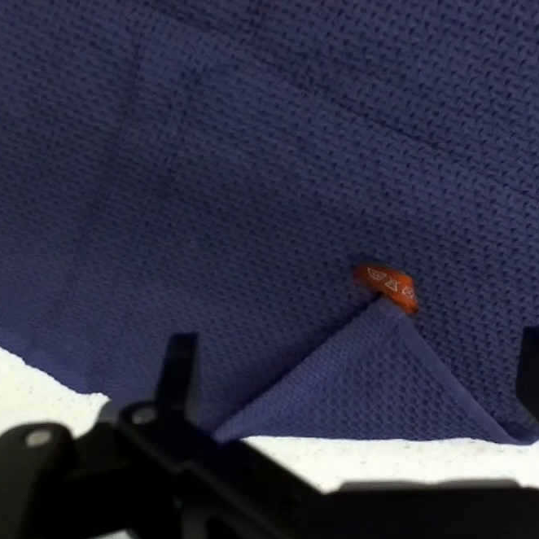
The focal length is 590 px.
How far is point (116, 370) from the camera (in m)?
0.360
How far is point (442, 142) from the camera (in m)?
0.245
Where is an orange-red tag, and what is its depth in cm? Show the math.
Location: (390, 287)
Edges: (361, 263), (418, 302)
Span in pixels = √((418 - 361)² + (302 - 263)²) = 69 px
Physical span ≈ 3.4 cm
Depth = focal length · physical span / span in pixels = 590 · 3.4 / 69 = 29.1 cm
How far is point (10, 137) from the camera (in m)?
0.291
